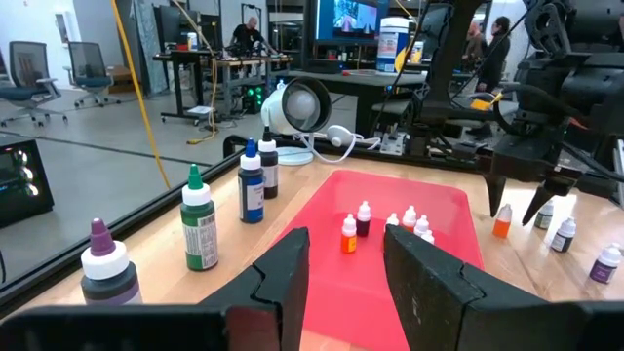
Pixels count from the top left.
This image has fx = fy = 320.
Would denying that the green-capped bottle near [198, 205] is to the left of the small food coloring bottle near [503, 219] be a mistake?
Yes

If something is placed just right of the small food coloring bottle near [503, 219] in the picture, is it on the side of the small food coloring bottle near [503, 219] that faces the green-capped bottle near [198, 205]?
No

